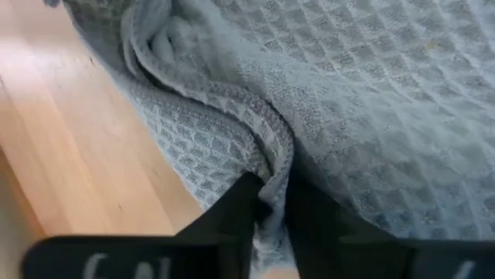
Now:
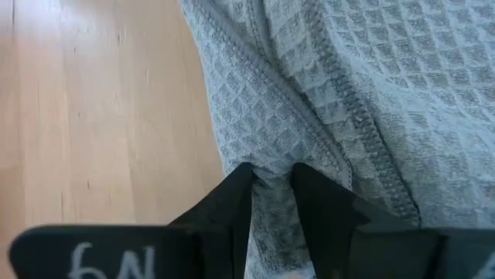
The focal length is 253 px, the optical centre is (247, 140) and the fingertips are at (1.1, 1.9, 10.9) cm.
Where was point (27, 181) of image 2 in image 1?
[72, 220]
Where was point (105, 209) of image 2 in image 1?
[141, 223]
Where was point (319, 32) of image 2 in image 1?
out of view
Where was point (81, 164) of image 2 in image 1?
[106, 190]
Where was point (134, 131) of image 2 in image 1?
[139, 144]
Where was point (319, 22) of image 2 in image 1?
out of view
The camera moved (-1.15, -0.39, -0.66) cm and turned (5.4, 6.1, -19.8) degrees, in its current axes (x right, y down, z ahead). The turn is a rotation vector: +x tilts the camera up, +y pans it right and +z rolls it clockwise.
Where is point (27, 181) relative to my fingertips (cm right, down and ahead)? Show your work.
In image 1: (72, 220)
Lens distortion: small
Corrected for the turn = (72, 220) rotated by (-5.4, -6.1, 19.8) degrees = (0, 178)
Parallax in x = 0 - 27 = -27 px
Pixels from centre = 0 - 247 = -247 px
Depth = (focal length * move right - pixels from centre * move ahead) / parallax = (253 * (-1.15) - (-247) * (-0.66)) / (-27) = (-290.95 - 163.02) / (-27) = -453.97 / (-27) = 16.8 cm
Right of the camera ~ -14.8 cm
Down from the camera ~ 2.8 cm
From the fingertips = (right, down, depth) - fingertips = (-14.8, 2.8, 16.8) - (1.1, 1.9, 10.9) = (-15.9, 0.9, 5.9) cm
Between the fingers? no
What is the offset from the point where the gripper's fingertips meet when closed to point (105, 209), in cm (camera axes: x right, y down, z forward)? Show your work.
In image 1: (141, 223)
Lens distortion: small
Corrected for the turn = (141, 223) rotated by (-5.4, -6.1, 19.8) degrees = (76, 206)
Parallax in x = 76 - 105 = -29 px
Pixels from centre = 76 - 247 = -171 px
Depth = (focal length * move right - pixels from centre * move ahead) / parallax = (253 * (-1.15) - (-171) * (-0.66)) / (-29) = (-290.95 - 112.86) / (-29) = -403.81 / (-29) = 13.9 cm
Right of the camera = (x - centre x) * depth / focal length = (105 - 247) * 13.9 / 253 = -7.8 cm
Down from the camera = (y - centre y) * depth / focal length = (209 - 140) * 13.9 / 253 = 3.8 cm
From the fingertips = (right, down, depth) - fingertips = (-7.8, 3.8, 13.9) - (1.1, 1.9, 10.9) = (-8.9, 1.9, 3.0) cm
Between the fingers? no
